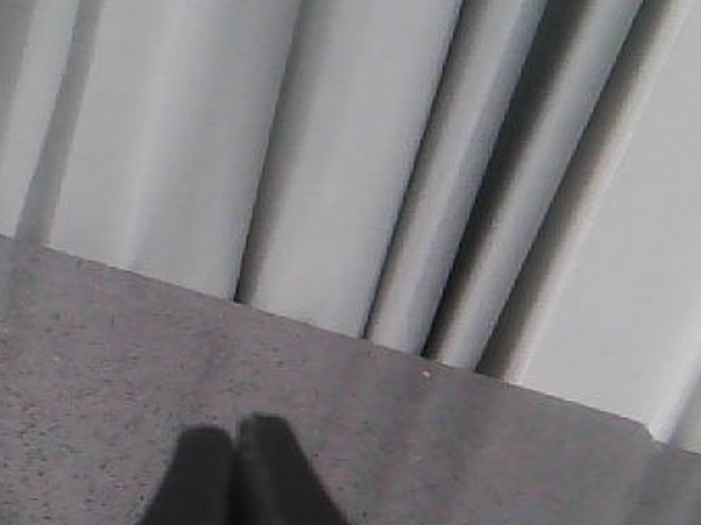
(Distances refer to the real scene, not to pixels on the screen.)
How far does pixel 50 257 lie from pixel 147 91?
0.151 metres

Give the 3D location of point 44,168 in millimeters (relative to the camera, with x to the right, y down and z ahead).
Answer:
(-248, -76, 800)

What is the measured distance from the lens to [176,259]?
31.75 inches

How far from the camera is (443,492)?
66.7cm

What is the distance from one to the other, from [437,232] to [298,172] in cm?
11.9

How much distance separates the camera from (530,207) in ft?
2.641

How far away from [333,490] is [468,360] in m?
0.259

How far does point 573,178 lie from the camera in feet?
2.656

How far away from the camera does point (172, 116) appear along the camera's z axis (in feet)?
2.485

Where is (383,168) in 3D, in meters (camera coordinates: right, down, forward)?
(0.025, -0.073, 0.783)

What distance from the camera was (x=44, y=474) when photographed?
544 mm

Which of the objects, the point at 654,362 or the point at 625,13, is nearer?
the point at 625,13

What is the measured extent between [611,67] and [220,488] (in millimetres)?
726

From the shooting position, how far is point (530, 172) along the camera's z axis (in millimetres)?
795

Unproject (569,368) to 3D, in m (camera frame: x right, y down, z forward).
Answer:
(0.176, 0.086, 0.851)

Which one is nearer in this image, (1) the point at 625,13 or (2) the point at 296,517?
(2) the point at 296,517

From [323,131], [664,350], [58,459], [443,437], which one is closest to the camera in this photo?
[58,459]

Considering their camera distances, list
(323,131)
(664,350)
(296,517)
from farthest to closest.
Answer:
(664,350) → (323,131) → (296,517)

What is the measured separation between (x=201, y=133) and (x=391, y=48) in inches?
6.16

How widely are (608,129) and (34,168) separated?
0.449 metres

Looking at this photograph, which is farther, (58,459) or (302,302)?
(302,302)

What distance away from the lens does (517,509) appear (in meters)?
0.681

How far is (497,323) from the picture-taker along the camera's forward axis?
858 mm
